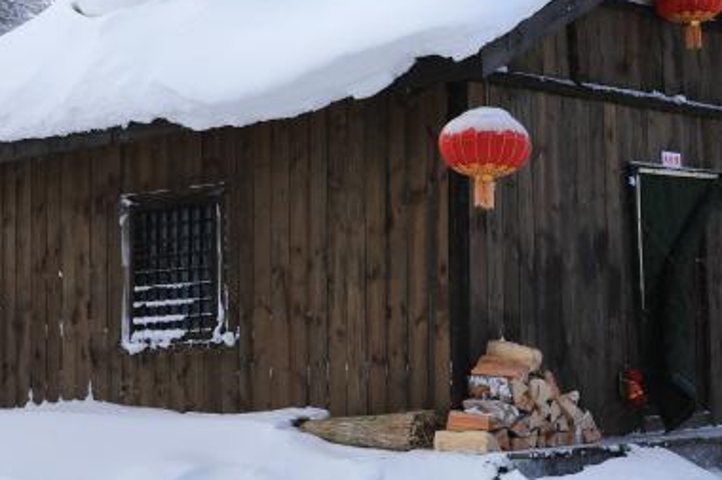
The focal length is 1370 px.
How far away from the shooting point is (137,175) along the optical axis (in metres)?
11.7

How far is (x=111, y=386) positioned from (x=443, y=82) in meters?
4.34

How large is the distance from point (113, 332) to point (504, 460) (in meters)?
4.38

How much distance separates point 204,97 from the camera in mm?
9608

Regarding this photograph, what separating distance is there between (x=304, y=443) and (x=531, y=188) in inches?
95.6

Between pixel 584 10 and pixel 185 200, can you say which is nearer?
pixel 584 10

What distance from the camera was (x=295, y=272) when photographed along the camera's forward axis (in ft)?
34.5

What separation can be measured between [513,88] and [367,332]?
6.86 feet

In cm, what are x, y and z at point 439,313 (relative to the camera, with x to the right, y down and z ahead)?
(55, 51, 955)

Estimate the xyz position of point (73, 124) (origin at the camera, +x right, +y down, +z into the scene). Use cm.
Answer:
(-218, -90, 1080)

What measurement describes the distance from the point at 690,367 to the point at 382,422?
2926mm

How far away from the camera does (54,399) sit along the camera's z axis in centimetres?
1239

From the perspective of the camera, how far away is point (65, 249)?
12337mm

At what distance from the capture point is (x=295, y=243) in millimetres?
10506

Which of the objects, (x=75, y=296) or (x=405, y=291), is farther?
(x=75, y=296)

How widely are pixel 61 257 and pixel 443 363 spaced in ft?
14.2

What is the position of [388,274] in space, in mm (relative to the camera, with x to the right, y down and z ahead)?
(203, 242, 9935)

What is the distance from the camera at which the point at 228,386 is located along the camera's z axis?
10.9 m

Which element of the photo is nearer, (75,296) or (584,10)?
(584,10)

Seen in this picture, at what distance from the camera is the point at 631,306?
10864 millimetres

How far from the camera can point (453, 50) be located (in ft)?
27.9
